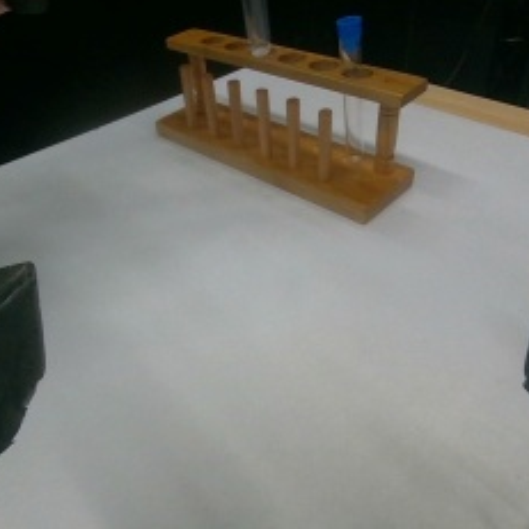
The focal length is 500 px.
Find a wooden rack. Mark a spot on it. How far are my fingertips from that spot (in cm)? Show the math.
Where the fingertips would meet: pixel (271, 291), depth ~ 11.2 cm
Wooden rack: pixel (296, 159), depth ~ 38.9 cm
Ahead = object depth - fingertip depth = 38.9 - 11.2 = 27.7 cm
Right of the fingertips ~ 4.2 cm
Down from the fingertips ~ -8.3 cm
Distance = sqrt(ahead**2 + right**2 + down**2) = sqrt(27.7**2 + 4.2**2 + (-8.3)**2) = 29.2 cm
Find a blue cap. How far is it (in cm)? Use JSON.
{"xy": [349, 24], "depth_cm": 33.1}
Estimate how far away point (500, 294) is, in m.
0.296
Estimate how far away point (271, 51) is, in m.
0.402
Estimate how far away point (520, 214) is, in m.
0.351
